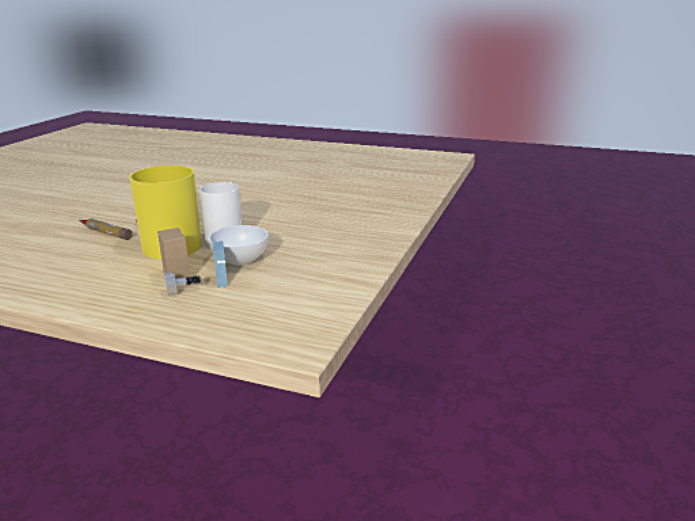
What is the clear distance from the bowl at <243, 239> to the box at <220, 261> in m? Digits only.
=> 0.008
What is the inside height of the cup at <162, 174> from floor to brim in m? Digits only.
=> 0.107
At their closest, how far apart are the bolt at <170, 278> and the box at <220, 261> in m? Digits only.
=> 0.020
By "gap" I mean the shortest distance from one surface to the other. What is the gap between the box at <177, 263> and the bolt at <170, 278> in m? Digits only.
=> 0.008
